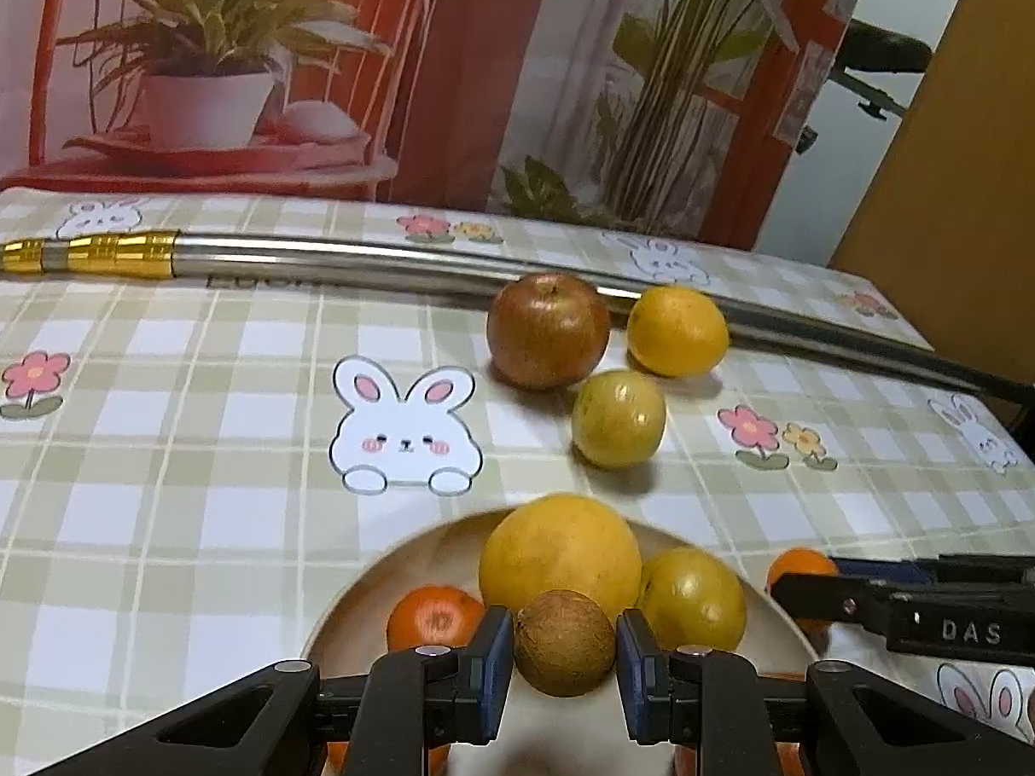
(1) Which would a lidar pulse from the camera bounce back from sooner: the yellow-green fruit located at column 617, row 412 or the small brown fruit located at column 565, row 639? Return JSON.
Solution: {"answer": "the small brown fruit"}
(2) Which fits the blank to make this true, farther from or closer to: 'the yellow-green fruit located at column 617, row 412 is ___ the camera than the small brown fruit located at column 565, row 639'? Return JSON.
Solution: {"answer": "farther from"}
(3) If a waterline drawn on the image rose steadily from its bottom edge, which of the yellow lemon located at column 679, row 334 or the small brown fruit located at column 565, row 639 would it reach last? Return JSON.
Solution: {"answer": "the yellow lemon"}
